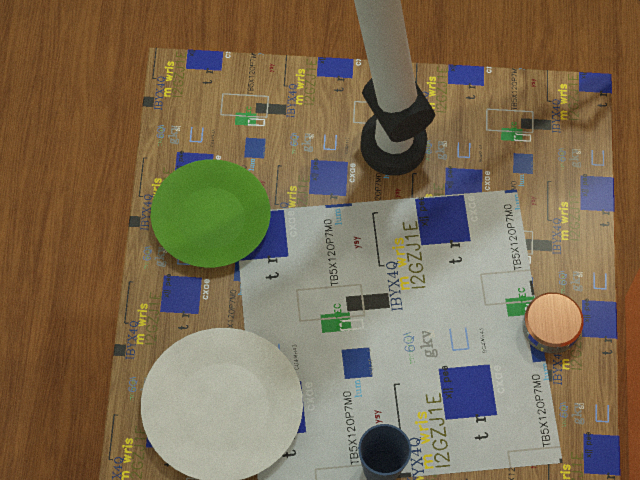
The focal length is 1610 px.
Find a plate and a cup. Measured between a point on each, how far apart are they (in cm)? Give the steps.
Plate: at (221, 404), depth ≈ 228.2 cm
Cup: at (384, 452), depth ≈ 225.4 cm
Gap in the image plane ≈ 23.9 cm
Depth gap = 228.2 − 225.4 = 2.8 cm
Distance = √(gap in the image plane² + depth gap²) = √(23.9² + 2.8²) = 24.1 cm
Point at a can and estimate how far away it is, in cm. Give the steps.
Pixel: (552, 323)
Edges: (541, 350), (563, 295)
Size in pixels = √((563 − 541)² + (350 − 295)²) = 59 px
Actual size ≈ 8.7 cm
Distance = focal length × actual size ÷ size in pixels = 1610 × 8.7 ÷ 59 = 237.4 cm
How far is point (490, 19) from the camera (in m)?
3.63
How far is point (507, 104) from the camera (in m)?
2.50
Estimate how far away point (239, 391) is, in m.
2.29
